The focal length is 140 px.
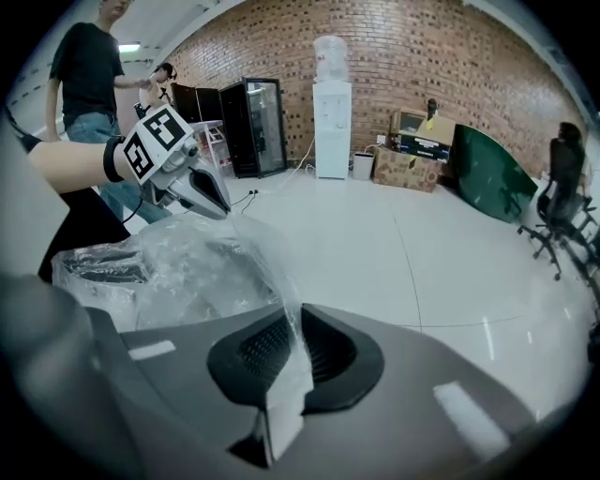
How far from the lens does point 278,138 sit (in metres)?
1.41

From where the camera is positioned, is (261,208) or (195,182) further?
(261,208)

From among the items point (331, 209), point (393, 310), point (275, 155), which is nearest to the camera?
point (393, 310)

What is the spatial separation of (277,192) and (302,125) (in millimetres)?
963

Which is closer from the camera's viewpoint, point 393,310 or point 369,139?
point 393,310

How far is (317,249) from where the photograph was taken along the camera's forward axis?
615 millimetres

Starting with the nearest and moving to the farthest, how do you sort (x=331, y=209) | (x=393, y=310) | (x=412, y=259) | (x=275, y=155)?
(x=393, y=310), (x=412, y=259), (x=331, y=209), (x=275, y=155)

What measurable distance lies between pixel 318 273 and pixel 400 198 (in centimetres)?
92.9

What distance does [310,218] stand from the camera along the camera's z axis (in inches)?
31.60

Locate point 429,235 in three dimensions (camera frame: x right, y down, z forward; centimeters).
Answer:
(70.1, 0.3, 60.7)

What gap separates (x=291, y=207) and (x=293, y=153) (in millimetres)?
1106

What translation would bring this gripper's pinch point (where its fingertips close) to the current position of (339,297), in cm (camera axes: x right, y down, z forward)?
(13.8, 15.5, 33.1)

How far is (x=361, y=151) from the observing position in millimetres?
1368

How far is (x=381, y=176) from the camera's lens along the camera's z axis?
1.12 m

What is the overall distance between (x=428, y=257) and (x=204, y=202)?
81.2 cm

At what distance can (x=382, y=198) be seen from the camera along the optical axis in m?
0.95

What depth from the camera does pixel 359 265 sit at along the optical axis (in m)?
0.53

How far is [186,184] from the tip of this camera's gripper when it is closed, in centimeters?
21.9

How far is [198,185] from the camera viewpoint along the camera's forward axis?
0.709ft

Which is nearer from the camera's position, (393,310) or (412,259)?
(393,310)

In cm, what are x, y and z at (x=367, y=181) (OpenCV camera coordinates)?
(64.3, -51.3, 122.3)

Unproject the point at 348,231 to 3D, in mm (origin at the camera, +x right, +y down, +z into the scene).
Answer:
(243, -21, 696)

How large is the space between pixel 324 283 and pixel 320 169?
1.12m

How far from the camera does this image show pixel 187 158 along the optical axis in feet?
0.54

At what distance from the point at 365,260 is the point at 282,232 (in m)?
0.42

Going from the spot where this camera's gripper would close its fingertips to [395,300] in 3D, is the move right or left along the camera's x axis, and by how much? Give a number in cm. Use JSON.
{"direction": "right", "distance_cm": 32.7}

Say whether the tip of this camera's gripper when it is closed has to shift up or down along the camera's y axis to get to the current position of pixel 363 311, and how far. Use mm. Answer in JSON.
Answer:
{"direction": "down", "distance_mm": 188}
